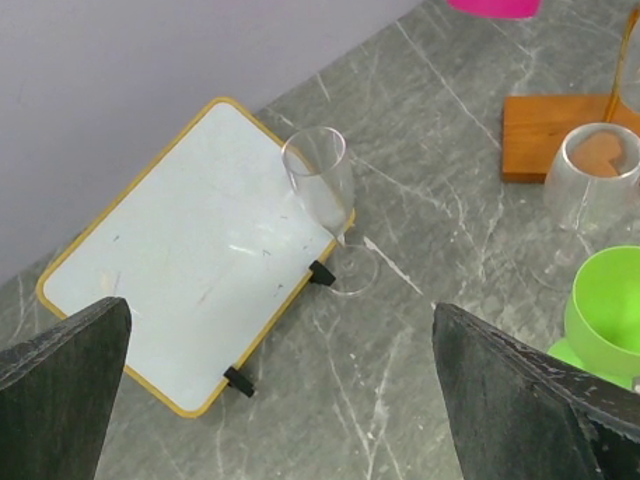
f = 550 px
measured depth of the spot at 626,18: 0.753 m
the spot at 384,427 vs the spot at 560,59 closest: the spot at 384,427
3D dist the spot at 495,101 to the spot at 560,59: 0.109 m
